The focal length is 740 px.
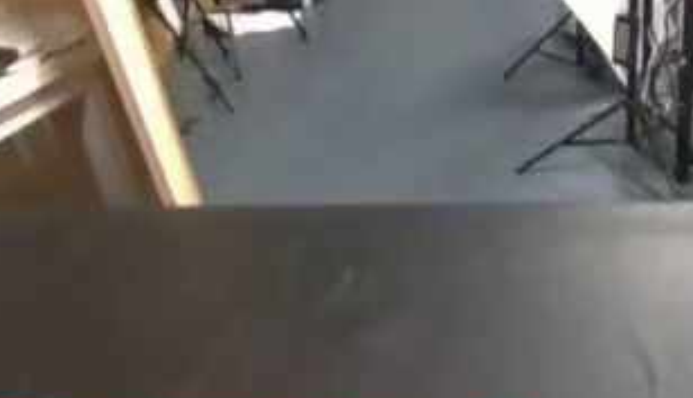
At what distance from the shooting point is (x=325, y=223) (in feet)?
1.765

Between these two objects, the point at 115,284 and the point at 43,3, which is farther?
the point at 43,3

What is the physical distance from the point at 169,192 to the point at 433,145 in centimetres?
167.7

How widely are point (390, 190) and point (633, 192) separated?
78.3 centimetres

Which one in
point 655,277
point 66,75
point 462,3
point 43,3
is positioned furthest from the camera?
point 462,3

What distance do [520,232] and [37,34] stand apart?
0.941m

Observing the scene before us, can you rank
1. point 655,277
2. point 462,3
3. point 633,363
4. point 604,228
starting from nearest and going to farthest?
point 633,363 < point 655,277 < point 604,228 < point 462,3

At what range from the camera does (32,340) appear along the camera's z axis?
1.551 ft

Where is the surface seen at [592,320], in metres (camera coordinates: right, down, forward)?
(0.133, 0.065, 0.382)

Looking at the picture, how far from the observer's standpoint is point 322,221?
1.779 ft

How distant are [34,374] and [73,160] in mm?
892

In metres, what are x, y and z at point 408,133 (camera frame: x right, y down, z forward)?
(0.243, -0.244, 2.859)

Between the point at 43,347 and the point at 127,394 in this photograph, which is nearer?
the point at 127,394

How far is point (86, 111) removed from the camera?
4.128 feet

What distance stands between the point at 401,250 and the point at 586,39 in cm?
301.1

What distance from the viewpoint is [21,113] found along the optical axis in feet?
3.562

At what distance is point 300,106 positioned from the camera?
335.5 centimetres

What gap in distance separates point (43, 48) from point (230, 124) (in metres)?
2.121

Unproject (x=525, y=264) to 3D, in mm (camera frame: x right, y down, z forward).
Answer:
(109, 40, 441)

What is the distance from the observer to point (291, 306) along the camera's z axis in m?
0.451

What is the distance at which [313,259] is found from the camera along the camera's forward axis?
49.5cm

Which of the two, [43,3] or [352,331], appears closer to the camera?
[352,331]

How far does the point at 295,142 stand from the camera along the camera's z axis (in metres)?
2.982
